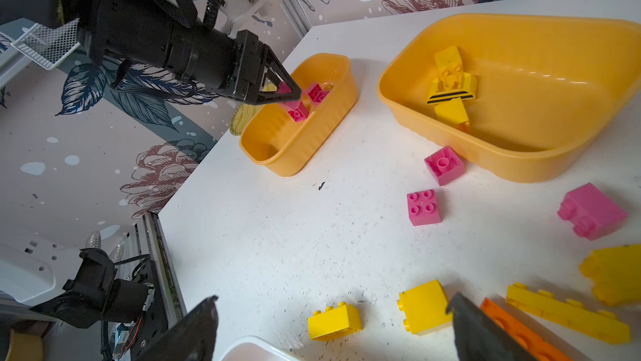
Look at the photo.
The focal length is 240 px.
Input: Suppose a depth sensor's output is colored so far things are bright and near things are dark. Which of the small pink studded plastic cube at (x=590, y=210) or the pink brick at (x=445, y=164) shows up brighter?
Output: the pink brick
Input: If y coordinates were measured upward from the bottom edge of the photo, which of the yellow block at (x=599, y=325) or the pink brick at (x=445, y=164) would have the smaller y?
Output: the yellow block
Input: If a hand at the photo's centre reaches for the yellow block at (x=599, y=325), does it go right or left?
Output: right
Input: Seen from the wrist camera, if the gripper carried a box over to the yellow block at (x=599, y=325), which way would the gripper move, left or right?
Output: right
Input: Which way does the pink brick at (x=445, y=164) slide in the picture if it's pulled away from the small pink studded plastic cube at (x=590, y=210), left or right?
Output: left
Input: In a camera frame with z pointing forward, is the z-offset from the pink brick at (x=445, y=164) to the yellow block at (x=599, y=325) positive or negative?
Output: negative
